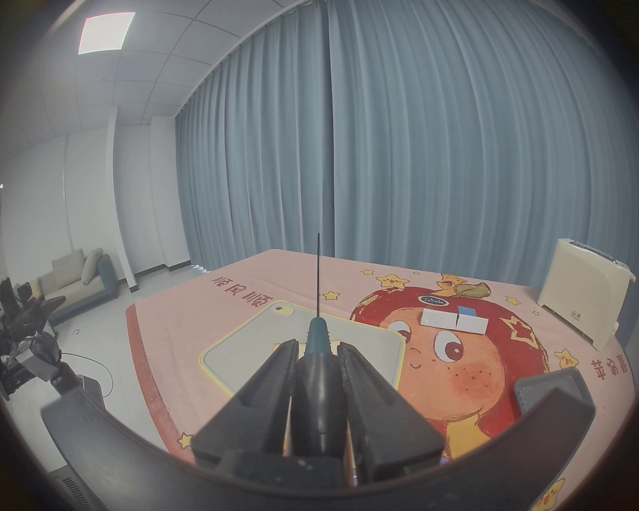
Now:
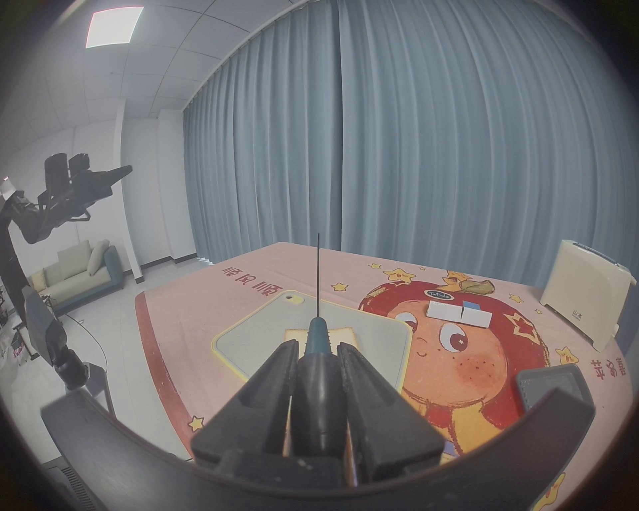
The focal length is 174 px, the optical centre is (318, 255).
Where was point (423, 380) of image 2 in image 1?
[417, 393]
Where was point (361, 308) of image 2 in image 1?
[353, 318]
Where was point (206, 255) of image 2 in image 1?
[200, 263]
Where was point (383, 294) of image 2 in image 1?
[376, 302]
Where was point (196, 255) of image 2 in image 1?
[190, 262]
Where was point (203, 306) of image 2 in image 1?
[192, 318]
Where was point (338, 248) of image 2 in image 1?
[332, 253]
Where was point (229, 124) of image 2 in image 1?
[221, 130]
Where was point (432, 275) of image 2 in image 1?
[425, 279]
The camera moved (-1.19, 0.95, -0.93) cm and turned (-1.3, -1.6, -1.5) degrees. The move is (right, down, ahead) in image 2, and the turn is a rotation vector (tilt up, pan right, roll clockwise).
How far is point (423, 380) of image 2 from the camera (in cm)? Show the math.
Same point in image 1: (417, 393)
Lens distortion: too large to triangulate
Depth by eye ≈ 15.7 cm
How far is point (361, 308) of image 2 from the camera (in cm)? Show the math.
Same point in image 1: (353, 318)
Lens distortion: small
With the camera's turn undone = (353, 318) rotated by (1.3, 1.6, 1.5) degrees = (356, 315)
Shift in y = 315 − 308 = 7 px, too small to triangulate
Depth by eye ≈ 30.3 cm
